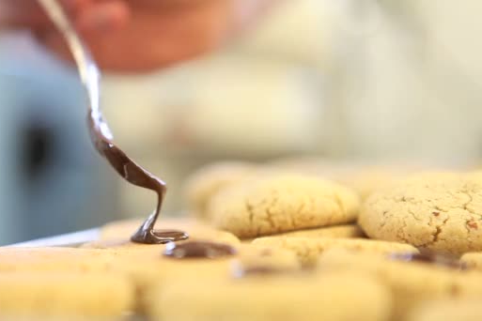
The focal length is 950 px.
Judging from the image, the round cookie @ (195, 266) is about 0.060 m long.
